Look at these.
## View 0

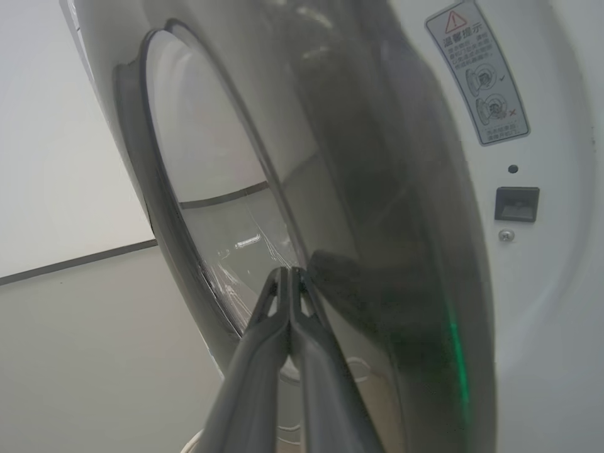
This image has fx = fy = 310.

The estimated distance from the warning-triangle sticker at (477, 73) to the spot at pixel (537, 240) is 11.3cm.
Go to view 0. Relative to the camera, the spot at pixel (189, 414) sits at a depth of 64.2cm.
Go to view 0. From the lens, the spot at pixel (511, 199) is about 21.2cm away.
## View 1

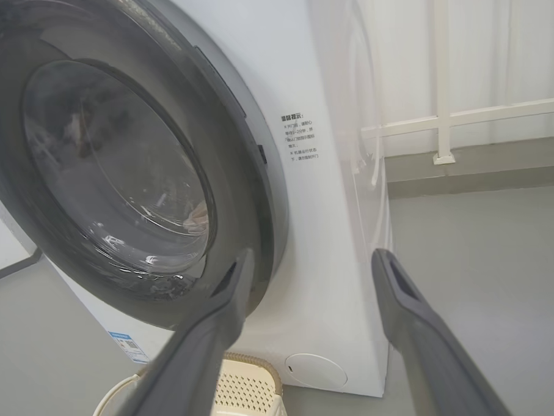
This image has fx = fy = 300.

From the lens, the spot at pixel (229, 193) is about 30.8cm away.
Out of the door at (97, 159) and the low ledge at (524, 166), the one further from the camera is the low ledge.
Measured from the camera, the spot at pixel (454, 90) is 108.4cm away.
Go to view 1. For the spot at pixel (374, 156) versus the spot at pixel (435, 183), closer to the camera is the spot at pixel (374, 156).
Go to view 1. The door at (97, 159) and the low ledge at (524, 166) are 119.8cm apart.
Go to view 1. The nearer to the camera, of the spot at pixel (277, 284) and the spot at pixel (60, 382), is the spot at pixel (277, 284).
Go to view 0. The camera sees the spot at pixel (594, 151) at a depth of 17.3cm.
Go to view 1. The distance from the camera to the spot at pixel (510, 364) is 47.8cm.
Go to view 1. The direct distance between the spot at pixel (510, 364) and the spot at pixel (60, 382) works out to 104.3cm.
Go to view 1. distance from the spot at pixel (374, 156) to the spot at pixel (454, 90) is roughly 79.6cm
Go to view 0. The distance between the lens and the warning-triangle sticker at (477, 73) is 19.7cm.
